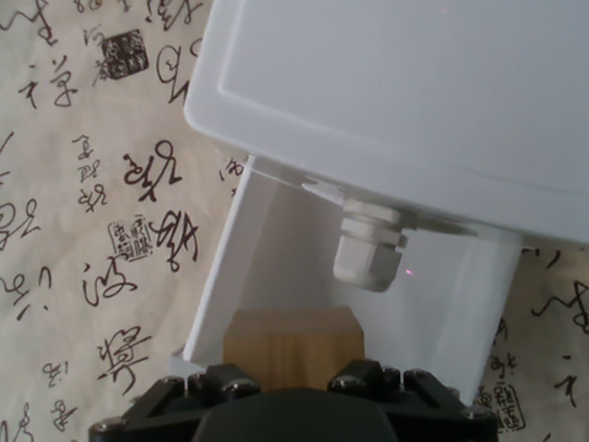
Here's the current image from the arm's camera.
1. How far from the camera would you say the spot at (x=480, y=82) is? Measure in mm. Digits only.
190
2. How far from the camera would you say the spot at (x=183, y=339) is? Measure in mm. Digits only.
389
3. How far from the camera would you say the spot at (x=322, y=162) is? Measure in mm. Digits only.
196
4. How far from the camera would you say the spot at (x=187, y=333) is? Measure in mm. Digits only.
389
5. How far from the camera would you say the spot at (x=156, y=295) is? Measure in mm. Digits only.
390
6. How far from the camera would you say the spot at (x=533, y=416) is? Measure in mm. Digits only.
357
